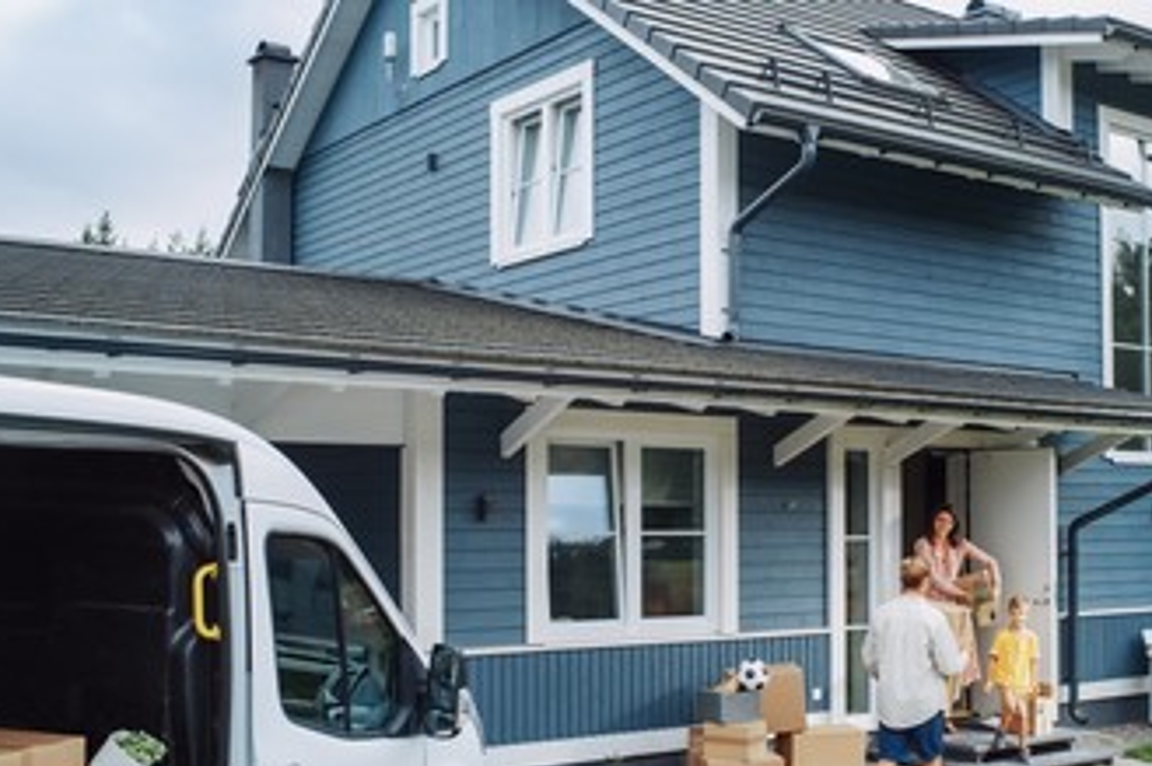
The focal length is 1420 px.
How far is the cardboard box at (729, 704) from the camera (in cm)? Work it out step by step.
Edge pixels: (695, 706), (762, 708)
True span ~ 36.6 cm
Span in the image = sqrt((762 - 695)**2 + (708 - 706)**2) = 67 px
Distance from the camera = focal length * true span / span in the image = 1420 * 36.6 / 67 = 775.7 cm
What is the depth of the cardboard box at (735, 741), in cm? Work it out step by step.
Edge pixels: (699, 742), (770, 739)
True span ~ 37.8 cm
Span in the image = sqrt((770 - 699)**2 + (742 - 739)**2) = 71 px
Distance from the camera = focal length * true span / span in the image = 1420 * 37.8 / 71 = 756.0 cm
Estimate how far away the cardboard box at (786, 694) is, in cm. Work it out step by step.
Edge pixels: (783, 662), (783, 734)
True span ~ 41.1 cm
Span in the image = 734 - 662 = 72 px
Distance from the camera = focal length * true span / span in the image = 1420 * 41.1 / 72 = 810.6 cm
